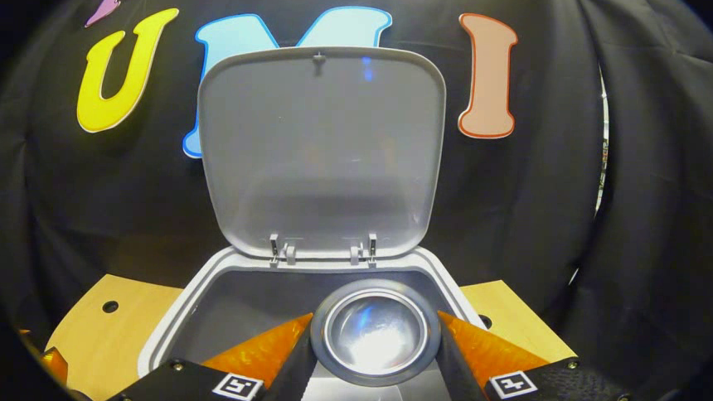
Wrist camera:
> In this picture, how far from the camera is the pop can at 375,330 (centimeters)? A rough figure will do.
approx. 12 centimeters
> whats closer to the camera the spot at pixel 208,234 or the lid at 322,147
the lid at 322,147
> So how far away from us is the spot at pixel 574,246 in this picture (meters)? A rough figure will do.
approx. 0.52 meters
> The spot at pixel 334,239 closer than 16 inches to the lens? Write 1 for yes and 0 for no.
1
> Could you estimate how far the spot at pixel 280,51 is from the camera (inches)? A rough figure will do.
approx. 6 inches
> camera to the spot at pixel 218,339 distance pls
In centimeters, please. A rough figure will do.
approx. 18 centimeters
